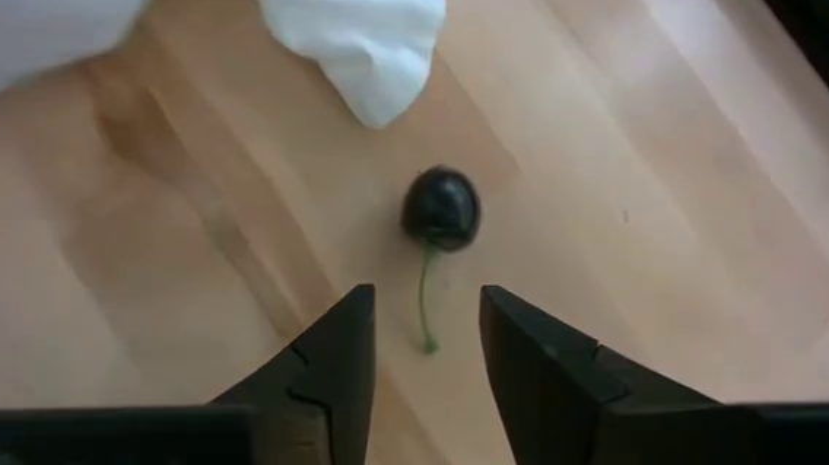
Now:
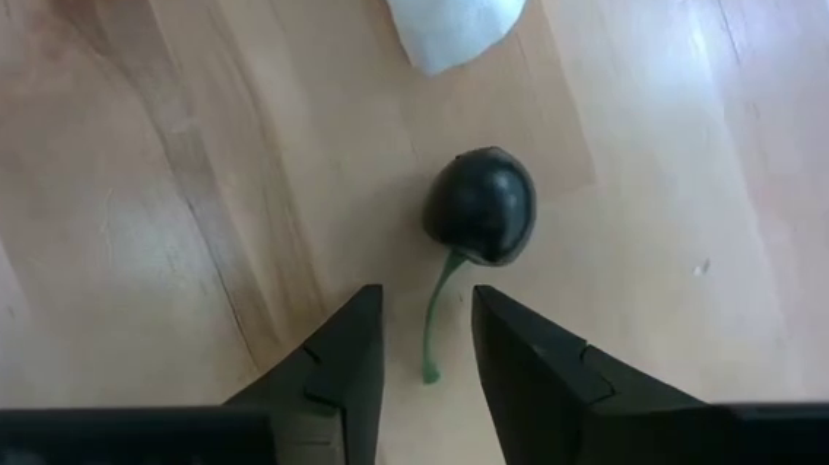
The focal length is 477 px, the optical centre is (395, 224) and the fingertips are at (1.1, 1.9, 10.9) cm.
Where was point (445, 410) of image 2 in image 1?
[448, 372]
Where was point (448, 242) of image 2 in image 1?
[423, 234]
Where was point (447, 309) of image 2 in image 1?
[435, 292]
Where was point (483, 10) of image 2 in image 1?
[402, 78]
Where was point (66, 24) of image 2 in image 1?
[123, 161]
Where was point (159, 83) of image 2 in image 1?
[194, 183]
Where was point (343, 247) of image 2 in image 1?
[347, 259]
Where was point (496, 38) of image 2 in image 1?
[417, 93]
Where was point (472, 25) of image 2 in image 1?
[397, 89]
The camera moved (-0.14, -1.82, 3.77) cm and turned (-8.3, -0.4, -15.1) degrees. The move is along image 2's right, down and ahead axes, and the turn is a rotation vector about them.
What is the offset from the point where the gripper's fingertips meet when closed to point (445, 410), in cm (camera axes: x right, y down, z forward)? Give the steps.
Same point in image 1: (448, 372)
Lens distortion: small
Corrected for the turn = (448, 372) rotated by (8.3, 0.4, 15.1) degrees = (419, 309)
Shift in y = 309 - 410 = -101 px
Pixels from centre = 309 - 224 = 85 px
Depth = (focal length × move down - pixels from centre × move ahead) / shift = (477 × (-1.82) - 85 × 3.77) / (-101) = (-868.14 - 320.45) / (-101) = -1188.59 / (-101) = 11.8 cm
Right of the camera = (x - centre x) × depth / focal length = (445 - 395) × 11.8 / 477 = 1.2 cm
Down from the camera = (y - centre y) × depth / focal length = (410 - 224) × 11.8 / 477 = 4.6 cm
Offset = (right, down, depth) - fingertips = (1.2, 4.6, 11.8) - (1.1, 1.9, 10.9) = (0.1, 2.7, 0.9) cm
Is that point where the fingertips would close? no
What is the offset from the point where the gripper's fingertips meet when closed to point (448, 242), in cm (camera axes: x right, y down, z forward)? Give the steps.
Same point in image 1: (423, 234)
Lens distortion: small
Corrected for the turn = (423, 234) rotated by (8.3, 0.4, 15.1) degrees = (432, 173)
Shift in y = 173 - 242 = -69 px
Pixels from centre = 173 - 224 = -51 px
Depth = (focal length × move down - pixels from centre × move ahead) / shift = (477 × (-1.82) - (-51) × 3.77) / (-69) = (-868.14 - (-192.27)) / (-69) = -675.87 / (-69) = 9.8 cm
Right of the camera = (x - centre x) × depth / focal length = (448 - 395) × 9.8 / 477 = 1.1 cm
Down from the camera = (y - centre y) × depth / focal length = (242 - 224) × 9.8 / 477 = 0.4 cm
Offset = (right, down, depth) - fingertips = (1.1, 0.4, 9.8) - (1.1, 1.9, 10.9) = (0.0, -1.5, -1.1) cm
Is that point where the fingertips would close? maybe
